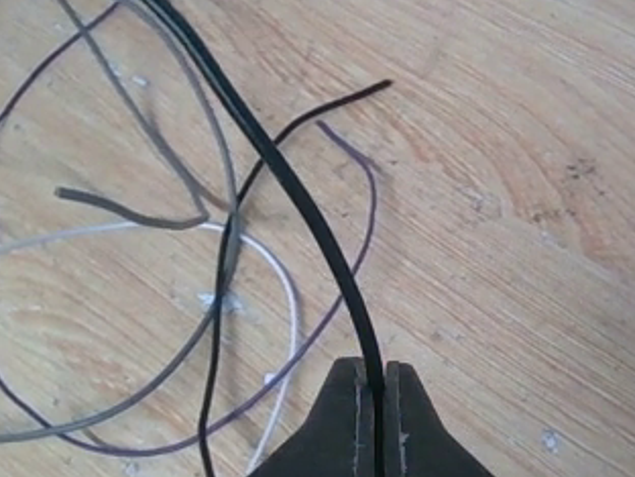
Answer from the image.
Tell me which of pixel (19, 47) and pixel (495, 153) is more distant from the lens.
Pixel (19, 47)

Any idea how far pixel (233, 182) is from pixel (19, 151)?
0.097 m

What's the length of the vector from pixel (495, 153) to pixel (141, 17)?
0.166 m

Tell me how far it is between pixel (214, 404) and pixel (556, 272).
0.120 m

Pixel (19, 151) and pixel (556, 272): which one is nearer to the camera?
Pixel (556, 272)

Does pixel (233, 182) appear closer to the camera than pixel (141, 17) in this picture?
Yes

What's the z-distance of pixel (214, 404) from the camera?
0.268 m

